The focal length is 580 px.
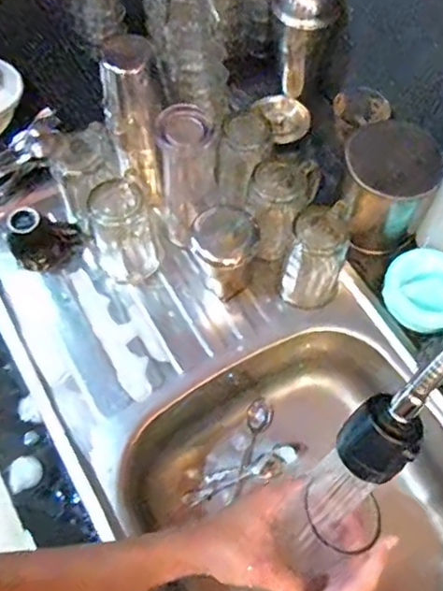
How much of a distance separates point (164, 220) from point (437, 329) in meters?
0.362

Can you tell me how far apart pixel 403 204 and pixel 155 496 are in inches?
17.99

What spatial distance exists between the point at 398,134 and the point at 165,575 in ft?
1.838

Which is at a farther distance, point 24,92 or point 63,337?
point 24,92

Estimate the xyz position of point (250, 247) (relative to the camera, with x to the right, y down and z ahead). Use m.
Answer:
(0.034, -0.053, 0.630)

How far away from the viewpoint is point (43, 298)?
2.304ft

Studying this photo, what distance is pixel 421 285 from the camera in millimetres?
670

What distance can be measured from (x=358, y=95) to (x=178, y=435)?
49.8 cm

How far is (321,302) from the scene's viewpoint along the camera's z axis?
0.686 meters

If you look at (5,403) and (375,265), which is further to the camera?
(375,265)

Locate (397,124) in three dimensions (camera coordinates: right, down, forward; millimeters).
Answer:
(222, -214, 709)

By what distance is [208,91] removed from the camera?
0.676m

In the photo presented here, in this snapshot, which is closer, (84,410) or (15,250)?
(84,410)

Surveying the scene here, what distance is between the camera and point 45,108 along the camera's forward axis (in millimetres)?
818

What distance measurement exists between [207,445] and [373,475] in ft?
1.200

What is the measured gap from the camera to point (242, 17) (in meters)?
0.789

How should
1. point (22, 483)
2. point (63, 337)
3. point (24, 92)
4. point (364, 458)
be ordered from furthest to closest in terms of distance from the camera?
point (24, 92) → point (63, 337) → point (22, 483) → point (364, 458)

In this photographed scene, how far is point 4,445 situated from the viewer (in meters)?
0.634

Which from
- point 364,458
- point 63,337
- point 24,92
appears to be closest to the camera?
point 364,458

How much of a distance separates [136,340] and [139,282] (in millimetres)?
76

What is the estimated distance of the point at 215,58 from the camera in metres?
0.657

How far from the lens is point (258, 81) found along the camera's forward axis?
881 millimetres

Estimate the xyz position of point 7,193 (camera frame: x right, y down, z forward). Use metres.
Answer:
(-0.267, -0.129, 0.756)
